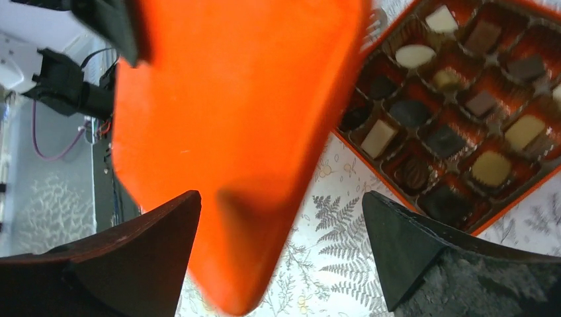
Operator: Which side border of the image, right or left, has more space between it and the orange box at (528,22)?
1. right
2. left
Robot: 2
Operator: With only the camera's flash as light, would the chocolate at (444,142) receive less flash light than the orange lid at (232,98)?
1. yes
2. no
Robot: 1
Operator: Horizontally in the camera view, the space between the chocolate at (444,142) and the orange lid at (232,98) lies on which side of the orange lid at (232,98), right or left?
1. left
2. right
Robot: 2
Operator: To measure how far the chocolate at (444,142) is from the gripper, holding the tape's zero end at the chocolate at (444,142), which way would the tape run as seen from the camera, left or right?
1. left
2. right
Robot: 1
Operator: Which vertical edge of the frame is not the closest one to the orange box at (528,22), left or right?
1. left
2. right
Robot: 1
